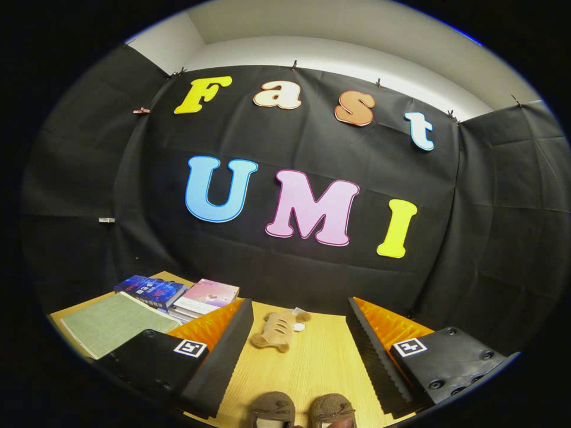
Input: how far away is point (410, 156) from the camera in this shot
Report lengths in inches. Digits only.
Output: 30.2
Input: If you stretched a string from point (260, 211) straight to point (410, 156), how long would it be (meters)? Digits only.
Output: 0.765
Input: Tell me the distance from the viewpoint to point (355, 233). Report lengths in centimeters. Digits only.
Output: 78.7
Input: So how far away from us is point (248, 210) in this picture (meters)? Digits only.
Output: 0.825
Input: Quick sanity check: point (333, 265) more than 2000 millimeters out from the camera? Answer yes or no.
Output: no
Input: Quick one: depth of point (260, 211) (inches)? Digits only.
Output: 32.3
